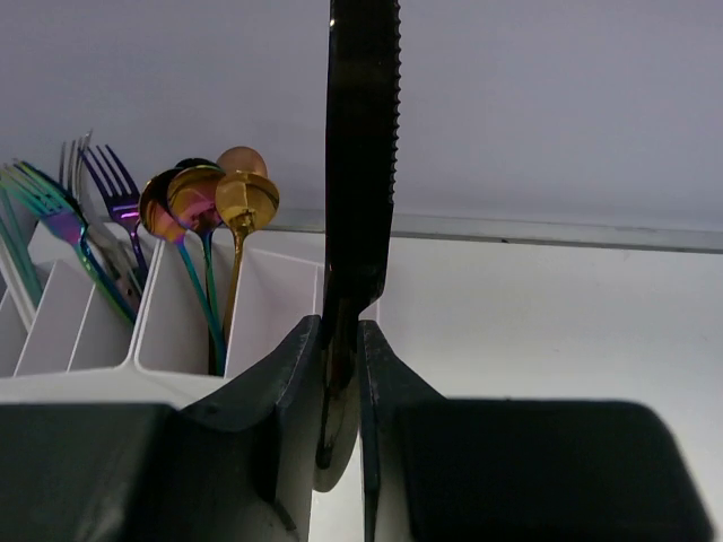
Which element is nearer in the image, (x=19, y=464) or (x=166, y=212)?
(x=19, y=464)

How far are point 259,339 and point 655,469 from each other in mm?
315

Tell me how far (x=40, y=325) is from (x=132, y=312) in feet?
0.214

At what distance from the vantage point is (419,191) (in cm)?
43.2

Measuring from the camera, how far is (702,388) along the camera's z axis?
377 millimetres

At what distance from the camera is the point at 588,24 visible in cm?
27.3

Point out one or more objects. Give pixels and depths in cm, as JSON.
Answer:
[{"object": "black serrated knife", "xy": [362, 169], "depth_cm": 11.8}, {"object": "white rack", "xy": [271, 305], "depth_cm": 36.3}]

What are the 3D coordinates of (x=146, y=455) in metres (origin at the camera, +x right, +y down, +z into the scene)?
(-0.016, 0.014, 0.034)

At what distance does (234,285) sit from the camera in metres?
0.301

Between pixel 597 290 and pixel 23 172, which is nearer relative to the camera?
pixel 23 172

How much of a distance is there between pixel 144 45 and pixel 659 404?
494mm

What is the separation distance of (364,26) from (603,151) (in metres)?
0.338

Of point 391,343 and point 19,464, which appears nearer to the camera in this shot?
point 19,464

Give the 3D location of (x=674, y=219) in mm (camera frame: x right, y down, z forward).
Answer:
(324, -59, 445)

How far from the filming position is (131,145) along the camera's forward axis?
40.2 cm

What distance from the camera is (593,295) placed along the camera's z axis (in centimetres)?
41.7

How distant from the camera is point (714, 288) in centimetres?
41.9

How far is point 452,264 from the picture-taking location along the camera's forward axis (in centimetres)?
43.2
